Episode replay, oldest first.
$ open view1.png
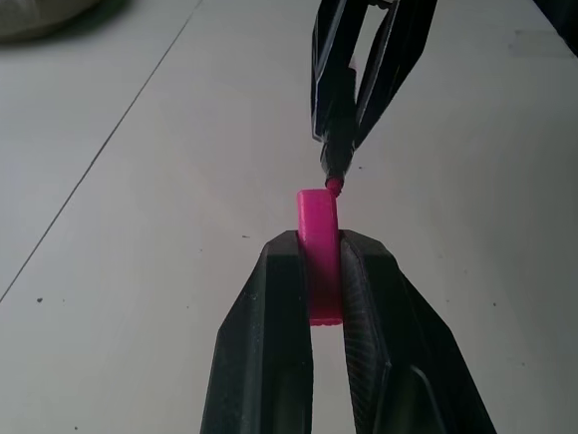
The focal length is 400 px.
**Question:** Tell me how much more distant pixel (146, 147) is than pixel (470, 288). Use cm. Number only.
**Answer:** 8.6

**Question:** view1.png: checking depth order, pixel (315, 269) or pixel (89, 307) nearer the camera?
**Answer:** pixel (315, 269)

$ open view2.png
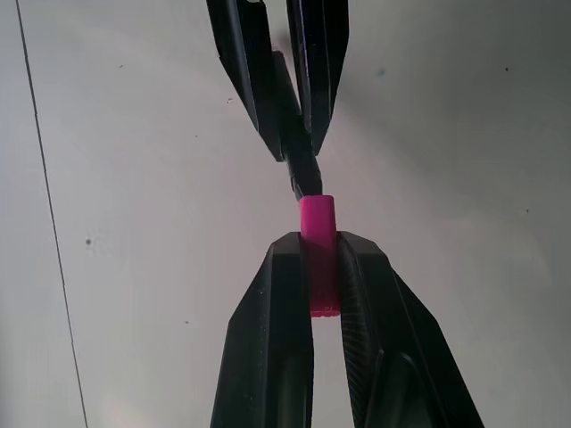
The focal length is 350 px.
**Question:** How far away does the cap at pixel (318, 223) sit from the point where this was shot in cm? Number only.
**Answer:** 9.6

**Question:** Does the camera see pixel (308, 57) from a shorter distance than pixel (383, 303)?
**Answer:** No.

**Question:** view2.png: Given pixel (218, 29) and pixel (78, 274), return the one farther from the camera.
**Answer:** pixel (78, 274)

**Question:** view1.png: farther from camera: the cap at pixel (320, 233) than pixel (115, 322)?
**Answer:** No.

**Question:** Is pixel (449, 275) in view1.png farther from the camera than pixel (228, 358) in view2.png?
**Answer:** Yes.

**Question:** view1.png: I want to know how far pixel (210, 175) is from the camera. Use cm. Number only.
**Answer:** 26.2

